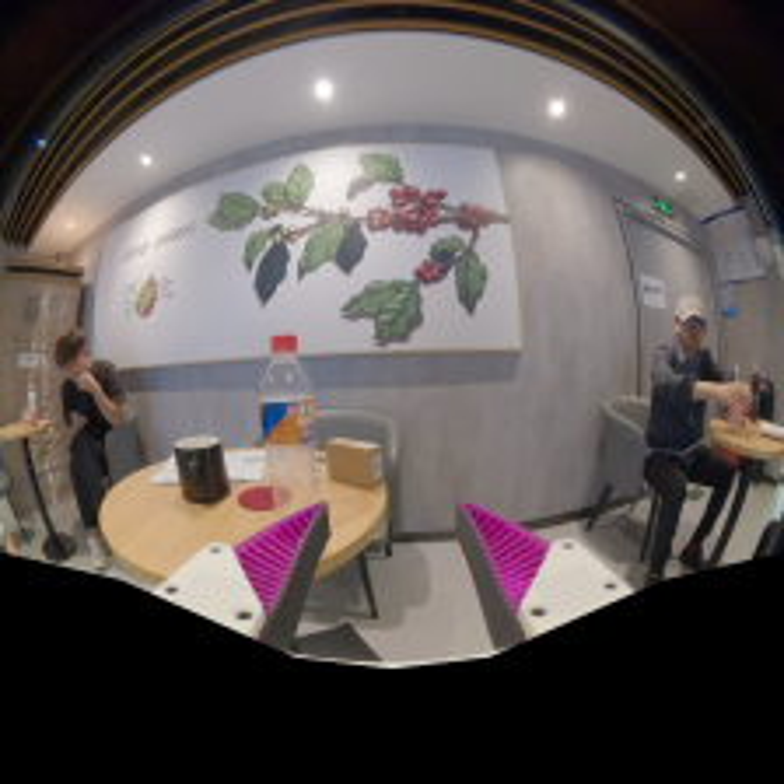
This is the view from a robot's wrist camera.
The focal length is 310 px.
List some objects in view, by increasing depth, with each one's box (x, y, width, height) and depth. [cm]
plastic bottle with red cap: [259, 336, 59, 172]; 31.5 cm
black cup: [175, 438, 56, 66]; 40.3 cm
red round coaster: [238, 486, 35, 25]; 45.0 cm
brown box: [326, 438, 56, 52]; 51.2 cm
white paper: [150, 452, 116, 31]; 58.8 cm
gray chair: [315, 410, 84, 146]; 131.7 cm
gray chair: [584, 396, 78, 164]; 139.3 cm

